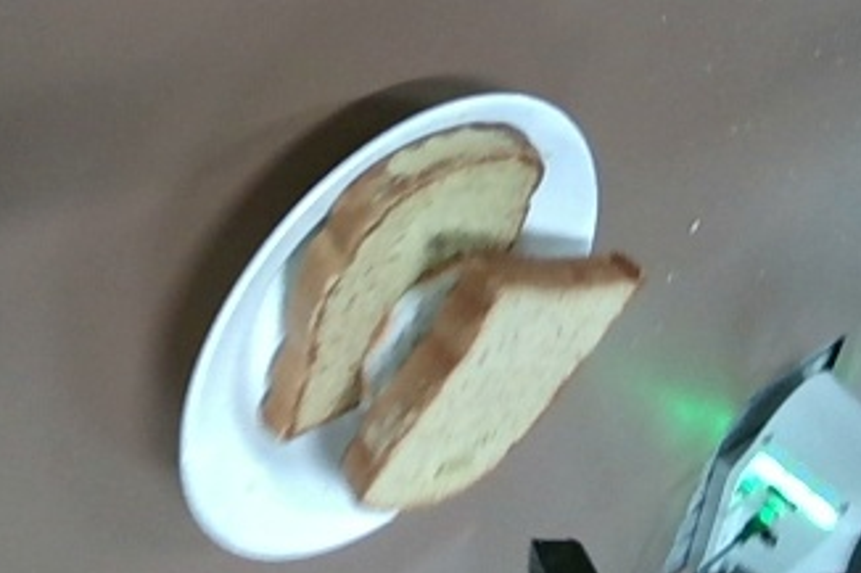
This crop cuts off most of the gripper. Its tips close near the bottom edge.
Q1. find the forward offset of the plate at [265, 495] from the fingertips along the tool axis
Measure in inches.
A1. 10.4

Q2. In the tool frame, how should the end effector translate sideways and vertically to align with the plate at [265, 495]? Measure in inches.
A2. left 0.1, then down 3.8

